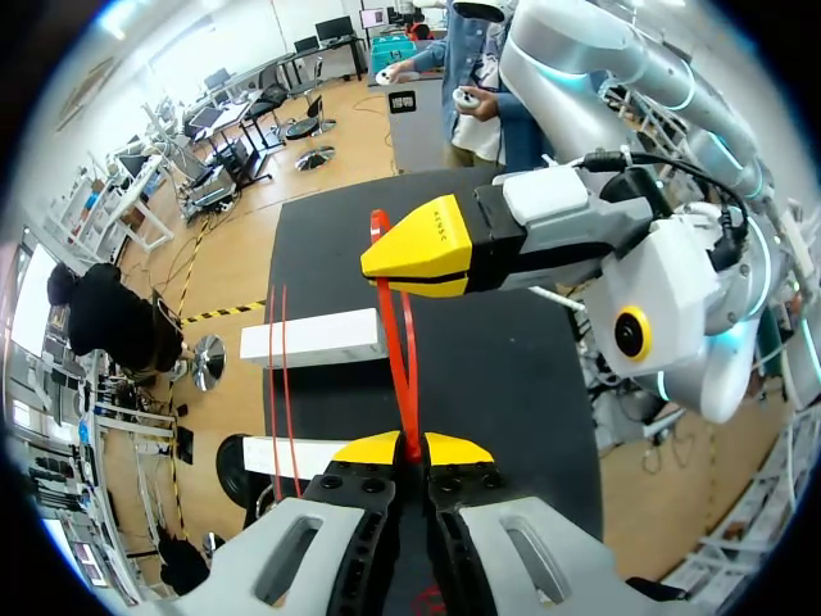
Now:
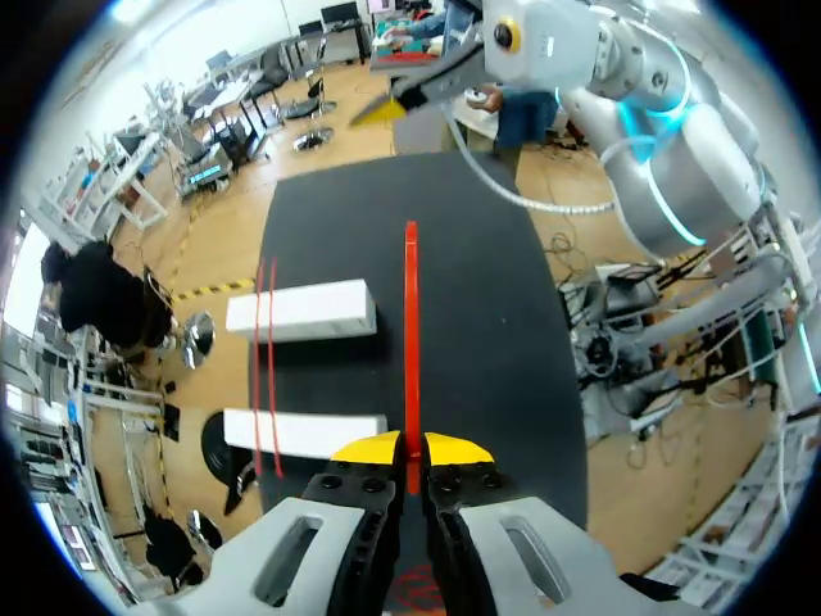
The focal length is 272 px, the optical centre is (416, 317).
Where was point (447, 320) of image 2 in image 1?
[457, 341]
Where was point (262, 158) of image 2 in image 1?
[265, 178]
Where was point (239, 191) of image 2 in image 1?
[243, 212]
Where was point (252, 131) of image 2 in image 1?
[253, 151]
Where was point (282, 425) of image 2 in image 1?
[301, 451]
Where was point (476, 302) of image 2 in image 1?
[485, 322]
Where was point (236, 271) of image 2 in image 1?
[245, 294]
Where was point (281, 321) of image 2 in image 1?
[294, 349]
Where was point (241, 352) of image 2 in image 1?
[255, 377]
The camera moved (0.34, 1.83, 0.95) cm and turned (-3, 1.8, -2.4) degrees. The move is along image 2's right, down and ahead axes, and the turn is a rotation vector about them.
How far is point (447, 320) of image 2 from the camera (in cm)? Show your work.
Match in image 1: (457, 341)
Lens distortion: small
Corrected for the turn = (457, 341) rotated by (3, -1.8, 2.4) degrees = (447, 328)
Shift in y = 328 - 320 = 8 px, too small to triangulate
Depth by eye ≈ 53.4 cm
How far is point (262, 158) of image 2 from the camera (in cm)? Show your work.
Match in image 1: (265, 178)
Lens distortion: too large to triangulate
Depth by eye ≈ 189.9 cm
